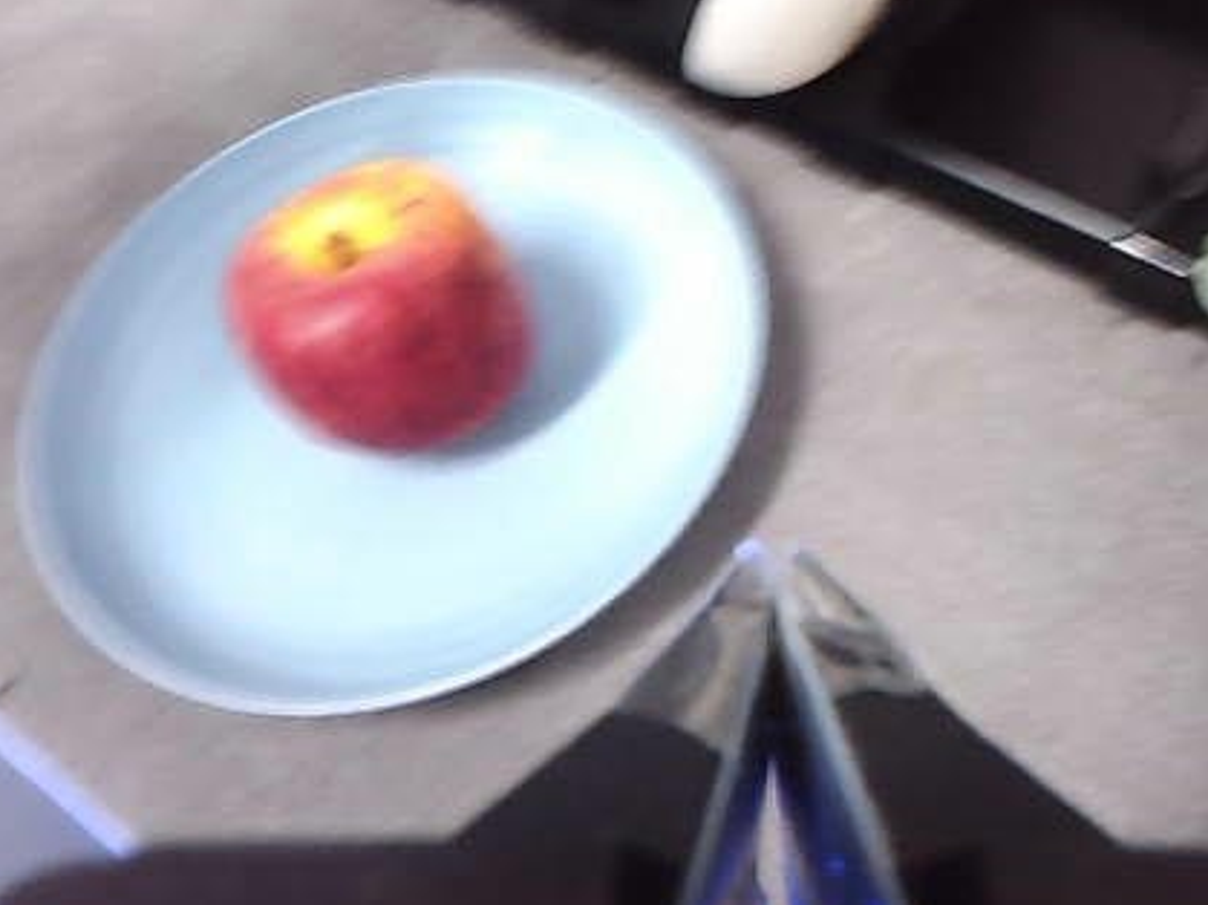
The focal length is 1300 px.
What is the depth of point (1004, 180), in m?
0.373
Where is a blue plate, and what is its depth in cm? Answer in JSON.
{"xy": [255, 563], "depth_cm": 34.3}
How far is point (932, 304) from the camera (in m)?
0.377
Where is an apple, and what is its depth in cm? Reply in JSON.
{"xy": [379, 309], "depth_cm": 30.7}
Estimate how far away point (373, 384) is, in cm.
31.2
